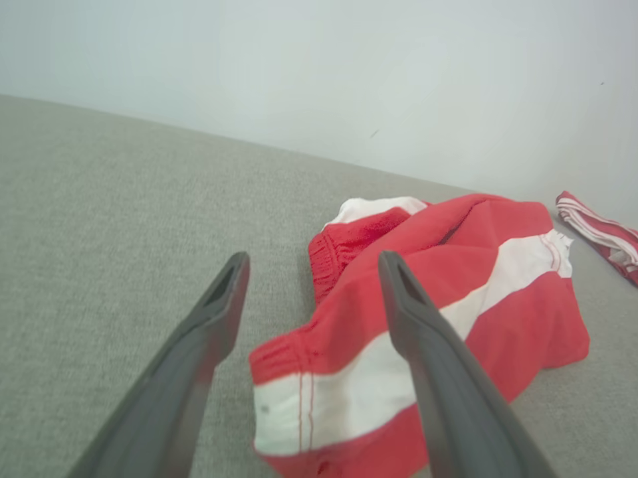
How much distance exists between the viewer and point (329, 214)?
0.944 feet

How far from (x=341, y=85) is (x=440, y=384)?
0.52m

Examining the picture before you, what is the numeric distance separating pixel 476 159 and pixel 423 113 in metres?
0.16

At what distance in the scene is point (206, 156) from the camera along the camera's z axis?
30.6cm

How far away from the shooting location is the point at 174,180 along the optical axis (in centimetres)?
26.0

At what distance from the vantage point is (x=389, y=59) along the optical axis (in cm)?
50.0

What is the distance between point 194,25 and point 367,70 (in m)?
0.25

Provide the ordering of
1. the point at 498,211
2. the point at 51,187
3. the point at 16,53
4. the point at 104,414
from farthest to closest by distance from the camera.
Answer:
the point at 16,53, the point at 498,211, the point at 51,187, the point at 104,414

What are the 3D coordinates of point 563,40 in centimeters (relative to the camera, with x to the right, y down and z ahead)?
(40.3, -32.7, 52.7)

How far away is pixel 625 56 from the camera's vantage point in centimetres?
56.1

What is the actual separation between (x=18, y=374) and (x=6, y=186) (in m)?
0.14

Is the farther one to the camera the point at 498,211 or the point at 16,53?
the point at 16,53

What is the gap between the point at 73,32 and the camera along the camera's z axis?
405 mm

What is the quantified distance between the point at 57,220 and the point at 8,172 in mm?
69

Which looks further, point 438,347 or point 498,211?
point 498,211

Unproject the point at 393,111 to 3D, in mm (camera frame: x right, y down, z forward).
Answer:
(125, -215, 553)

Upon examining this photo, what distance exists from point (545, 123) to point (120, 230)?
0.73 m

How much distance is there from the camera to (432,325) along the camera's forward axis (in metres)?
0.08

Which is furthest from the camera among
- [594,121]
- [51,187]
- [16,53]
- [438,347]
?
[594,121]

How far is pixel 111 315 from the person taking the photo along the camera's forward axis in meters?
0.16

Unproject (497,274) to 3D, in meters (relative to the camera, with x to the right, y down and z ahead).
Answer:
(0.121, 0.024, 0.217)

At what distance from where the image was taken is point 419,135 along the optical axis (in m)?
0.59

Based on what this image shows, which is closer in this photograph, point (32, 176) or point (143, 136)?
point (32, 176)
